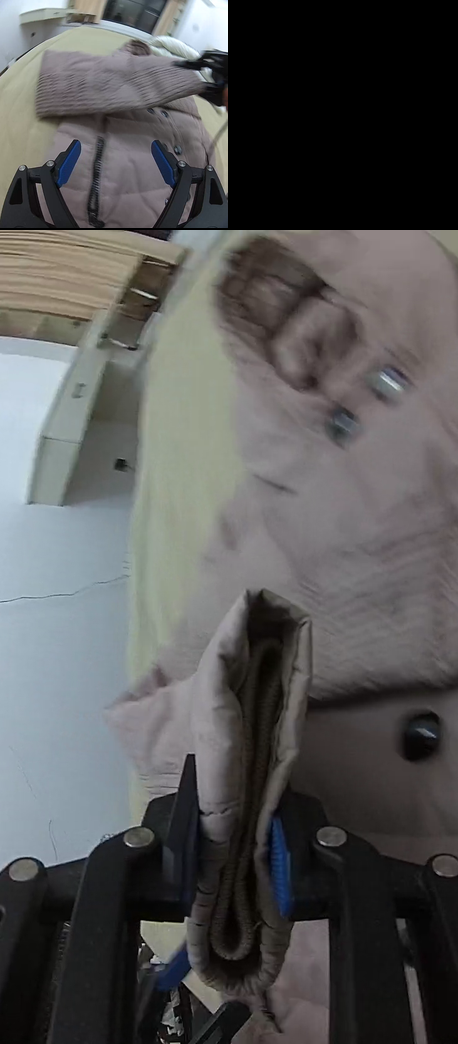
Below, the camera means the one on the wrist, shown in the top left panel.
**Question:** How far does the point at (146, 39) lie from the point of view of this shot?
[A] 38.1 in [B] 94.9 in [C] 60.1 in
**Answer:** [B]

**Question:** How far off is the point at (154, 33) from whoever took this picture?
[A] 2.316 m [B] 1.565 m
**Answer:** [A]

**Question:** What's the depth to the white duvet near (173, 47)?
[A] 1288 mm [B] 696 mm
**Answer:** [B]

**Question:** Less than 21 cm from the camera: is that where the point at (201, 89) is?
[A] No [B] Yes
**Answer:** [B]

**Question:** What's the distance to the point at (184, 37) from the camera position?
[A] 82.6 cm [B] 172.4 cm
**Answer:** [B]

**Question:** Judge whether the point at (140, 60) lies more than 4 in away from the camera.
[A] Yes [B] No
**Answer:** [A]

